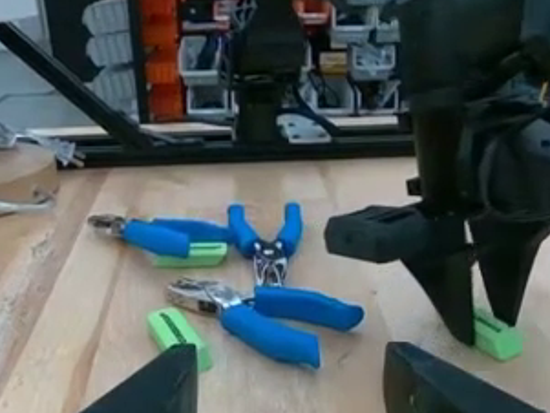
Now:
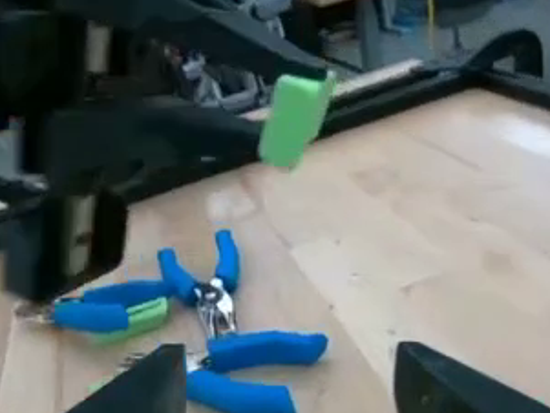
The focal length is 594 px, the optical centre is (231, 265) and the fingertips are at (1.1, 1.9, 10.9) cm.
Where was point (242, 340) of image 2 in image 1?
[286, 292]
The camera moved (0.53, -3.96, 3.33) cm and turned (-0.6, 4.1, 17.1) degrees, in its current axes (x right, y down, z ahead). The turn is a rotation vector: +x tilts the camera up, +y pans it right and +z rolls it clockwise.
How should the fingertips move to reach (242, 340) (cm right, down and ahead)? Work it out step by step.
Match in image 1: (286, 292)
Lens distortion: small
Corrected for the turn = (286, 292) rotated by (0.6, -4.1, -17.1) degrees = (249, 275)
Shift in y = 275 - 340 = -65 px
Pixels from centre = 275 - 265 = 10 px
Depth = (focal length × move down - pixels from centre × move ahead) / shift = (594 × (-3.96) - 10 × 3.33) / (-65) = (-2352.24 - 33.3) / (-65) = -2385.54 / (-65) = 36.7 cm
Right of the camera = (x - centre x) × depth / focal length = (242 - 231) × 36.7 / 594 = 0.7 cm
Down from the camera = (y - centre y) × depth / focal length = (340 - 265) × 36.7 / 594 = 4.6 cm
Offset = (right, down, depth) - fingertips = (0.7, 4.6, 36.7) - (1.1, 1.9, 10.9) = (-0.4, 2.7, 25.8) cm
Is that point where the fingertips would close? no
